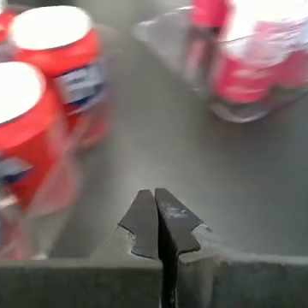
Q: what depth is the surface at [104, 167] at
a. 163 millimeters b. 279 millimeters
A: b.
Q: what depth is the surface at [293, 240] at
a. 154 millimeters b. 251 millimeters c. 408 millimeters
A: b.
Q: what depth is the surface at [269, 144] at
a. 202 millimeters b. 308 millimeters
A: b.
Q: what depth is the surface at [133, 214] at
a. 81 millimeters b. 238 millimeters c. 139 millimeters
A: a.
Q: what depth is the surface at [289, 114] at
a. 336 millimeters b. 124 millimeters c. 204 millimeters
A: a.
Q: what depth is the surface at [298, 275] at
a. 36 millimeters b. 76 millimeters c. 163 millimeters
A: a.
